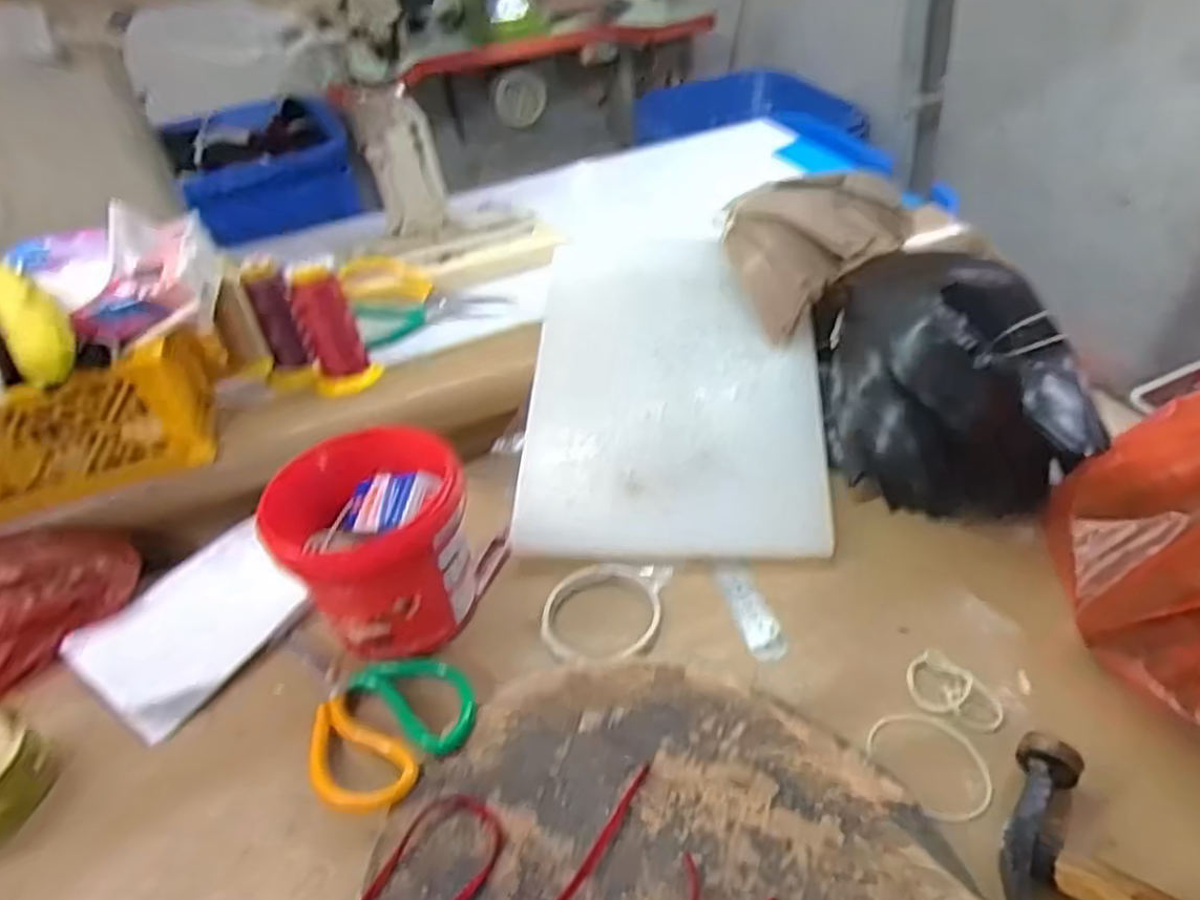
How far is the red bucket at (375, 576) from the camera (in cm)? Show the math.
Edge pixels: (369, 427), (368, 659)
Real size ≈ 16.8 cm
Apparent size = sqrt((369 - 368)^2 + (659 - 427)^2) = 232 px
Focal length ≈ 790 px
Distance = focal length * real size / apparent size = 790 * 16.8 / 232 = 57.2 cm
